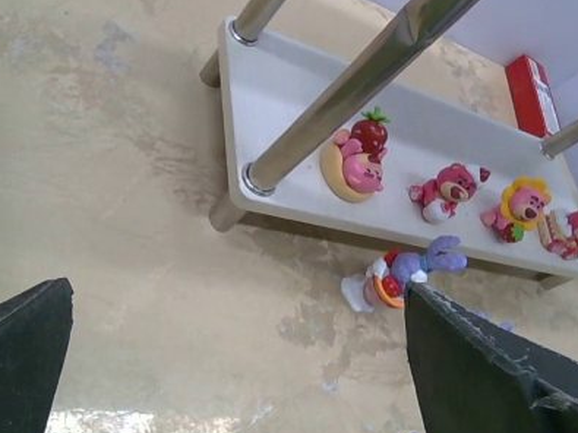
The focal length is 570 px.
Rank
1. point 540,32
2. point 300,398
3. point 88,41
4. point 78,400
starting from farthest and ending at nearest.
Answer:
point 540,32, point 88,41, point 300,398, point 78,400

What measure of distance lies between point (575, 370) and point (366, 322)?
444 mm

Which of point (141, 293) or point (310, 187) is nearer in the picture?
point (141, 293)

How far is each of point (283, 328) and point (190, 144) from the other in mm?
181

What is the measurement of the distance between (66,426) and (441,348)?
30.1 cm

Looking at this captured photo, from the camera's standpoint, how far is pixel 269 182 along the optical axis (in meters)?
0.430

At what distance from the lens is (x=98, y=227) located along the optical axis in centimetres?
41.9

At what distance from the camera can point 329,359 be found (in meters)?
0.485

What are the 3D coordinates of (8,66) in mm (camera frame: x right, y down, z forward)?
(-223, -119, 438)

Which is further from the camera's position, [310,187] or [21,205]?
[310,187]

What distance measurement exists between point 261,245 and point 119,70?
200 millimetres

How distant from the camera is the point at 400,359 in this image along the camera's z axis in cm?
53.1

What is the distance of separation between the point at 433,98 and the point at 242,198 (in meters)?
0.325

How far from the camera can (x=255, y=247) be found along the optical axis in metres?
0.495

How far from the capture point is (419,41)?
318 millimetres

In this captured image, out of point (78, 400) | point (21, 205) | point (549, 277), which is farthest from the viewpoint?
point (549, 277)

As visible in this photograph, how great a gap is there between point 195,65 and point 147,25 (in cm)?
6.0

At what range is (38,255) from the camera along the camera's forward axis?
1.261ft

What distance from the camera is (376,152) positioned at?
1.567 feet

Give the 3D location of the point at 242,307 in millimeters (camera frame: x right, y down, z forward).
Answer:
(-38, 73, 458)

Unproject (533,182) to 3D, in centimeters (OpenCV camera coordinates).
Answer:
(24.3, -3.5, 57.5)

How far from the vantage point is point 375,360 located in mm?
514

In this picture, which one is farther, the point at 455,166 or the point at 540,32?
the point at 540,32
